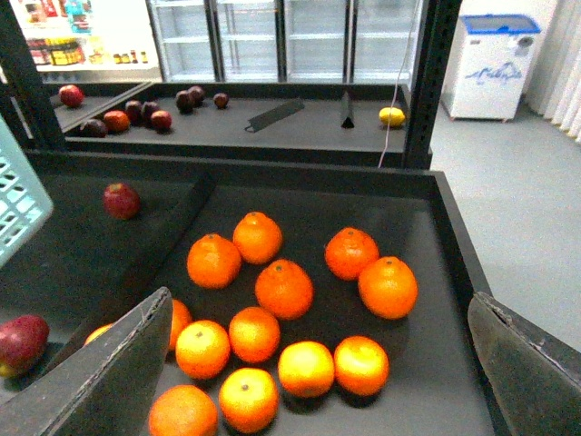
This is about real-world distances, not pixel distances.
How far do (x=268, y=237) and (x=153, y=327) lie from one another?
2.030ft

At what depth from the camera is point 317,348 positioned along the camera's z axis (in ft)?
1.64

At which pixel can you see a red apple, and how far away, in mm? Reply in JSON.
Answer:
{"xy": [122, 200], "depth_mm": 874}

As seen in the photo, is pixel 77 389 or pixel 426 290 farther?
pixel 426 290

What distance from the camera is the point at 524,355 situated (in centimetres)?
7.9

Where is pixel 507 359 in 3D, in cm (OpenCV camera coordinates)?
(5.1, 3.2, 8.4)

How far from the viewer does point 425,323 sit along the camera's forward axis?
1.965 ft

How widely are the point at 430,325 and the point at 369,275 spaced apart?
0.13 m

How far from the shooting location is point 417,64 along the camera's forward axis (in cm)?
85.1

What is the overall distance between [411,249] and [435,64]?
0.44 m

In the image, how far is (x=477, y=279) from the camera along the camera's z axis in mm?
596

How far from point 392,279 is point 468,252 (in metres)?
0.18

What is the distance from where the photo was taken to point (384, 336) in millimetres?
579

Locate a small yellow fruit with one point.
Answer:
[391,116]

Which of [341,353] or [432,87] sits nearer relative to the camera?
[341,353]

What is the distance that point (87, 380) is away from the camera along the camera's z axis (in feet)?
0.21

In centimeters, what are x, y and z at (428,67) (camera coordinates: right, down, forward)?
(32.1, -36.2, 83.9)

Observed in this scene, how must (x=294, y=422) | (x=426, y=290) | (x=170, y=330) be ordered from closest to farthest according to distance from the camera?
(x=170, y=330), (x=294, y=422), (x=426, y=290)

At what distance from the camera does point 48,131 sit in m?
1.14
